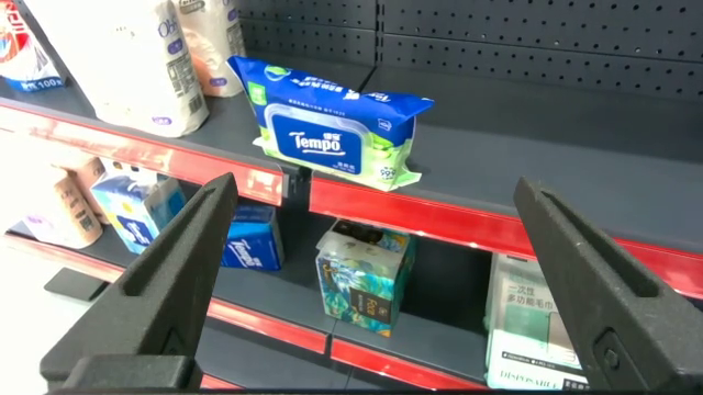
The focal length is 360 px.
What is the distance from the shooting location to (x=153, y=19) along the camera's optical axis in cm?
39.3

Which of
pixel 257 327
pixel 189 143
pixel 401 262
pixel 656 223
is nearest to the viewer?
pixel 656 223

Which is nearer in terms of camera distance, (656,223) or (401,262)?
(656,223)

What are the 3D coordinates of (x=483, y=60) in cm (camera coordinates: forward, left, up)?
(56.0, -20.9, 21.9)

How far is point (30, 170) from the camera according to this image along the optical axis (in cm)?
80.1

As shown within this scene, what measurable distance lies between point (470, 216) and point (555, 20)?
1.088 ft

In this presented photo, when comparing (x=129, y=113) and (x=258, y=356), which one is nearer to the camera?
(x=129, y=113)

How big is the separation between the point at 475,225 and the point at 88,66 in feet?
1.610

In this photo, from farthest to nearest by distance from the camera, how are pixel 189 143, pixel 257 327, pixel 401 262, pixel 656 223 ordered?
pixel 257 327 → pixel 401 262 → pixel 189 143 → pixel 656 223

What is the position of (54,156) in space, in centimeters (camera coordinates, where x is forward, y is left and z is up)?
(81.1, 66.4, 10.2)

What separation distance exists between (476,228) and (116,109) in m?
0.478

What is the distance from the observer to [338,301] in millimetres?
707

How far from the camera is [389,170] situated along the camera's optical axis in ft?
1.248

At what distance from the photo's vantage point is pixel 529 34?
515 millimetres

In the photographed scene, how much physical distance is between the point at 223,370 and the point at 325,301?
1.261ft

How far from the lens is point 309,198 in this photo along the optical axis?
18.04 inches

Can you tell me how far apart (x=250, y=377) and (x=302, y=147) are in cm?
71.0

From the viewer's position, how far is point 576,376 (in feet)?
1.850

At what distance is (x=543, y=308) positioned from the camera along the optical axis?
2.023 feet

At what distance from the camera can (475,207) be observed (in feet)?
1.217

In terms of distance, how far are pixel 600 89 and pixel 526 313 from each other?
373mm

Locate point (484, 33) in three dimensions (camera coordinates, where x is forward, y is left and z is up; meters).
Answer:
(0.536, -0.202, 0.250)

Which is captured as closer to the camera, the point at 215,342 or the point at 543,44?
the point at 543,44
